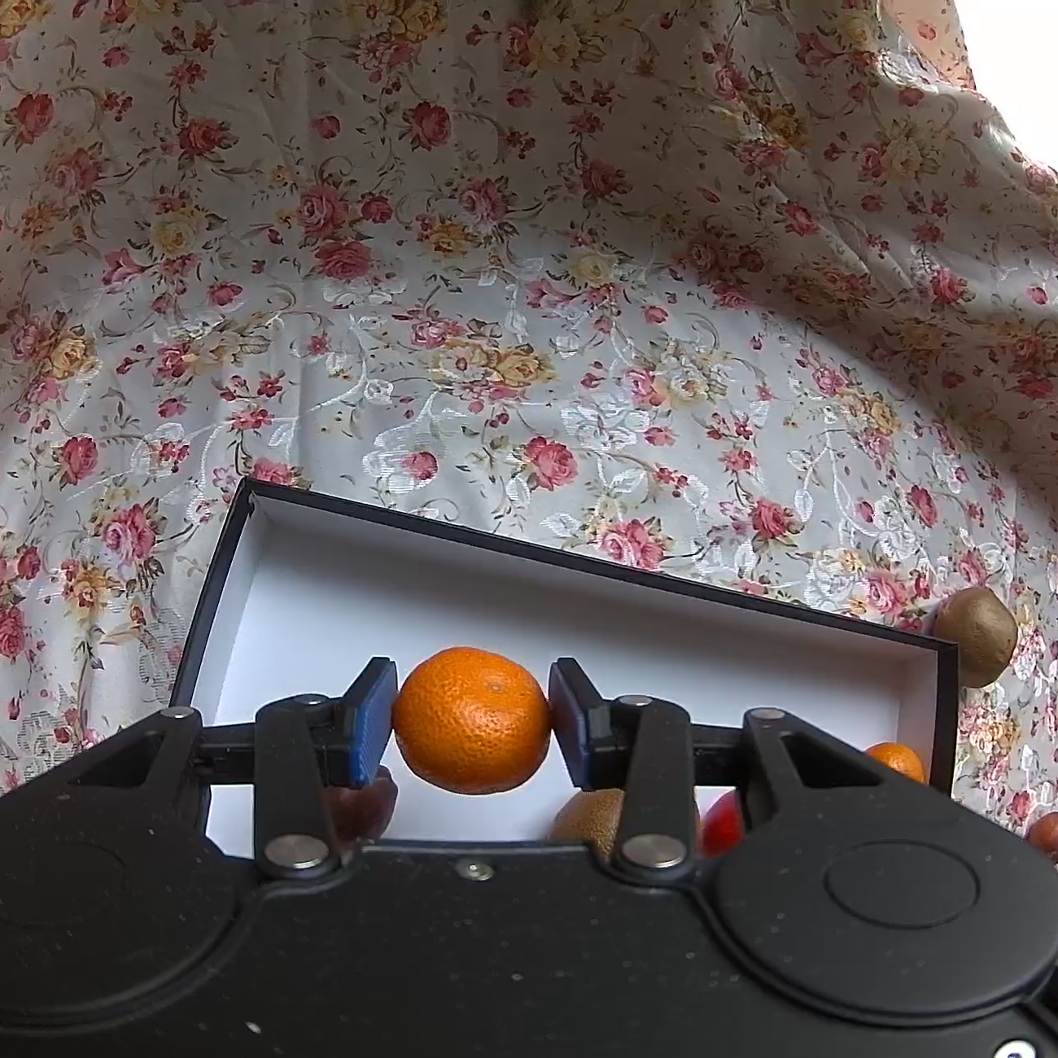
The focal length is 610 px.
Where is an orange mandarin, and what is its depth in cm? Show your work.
Position in the image: (469, 720)
Edges: (401, 687), (544, 758)
Span in pixels = √((544 - 401)² + (758 - 687)²) = 160 px
Physical span ≈ 3.4 cm
Depth = focal length · physical span / span in pixels = 610 · 3.4 / 160 = 13.0 cm
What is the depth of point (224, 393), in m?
0.261
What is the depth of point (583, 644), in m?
0.235
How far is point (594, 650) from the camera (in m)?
0.234
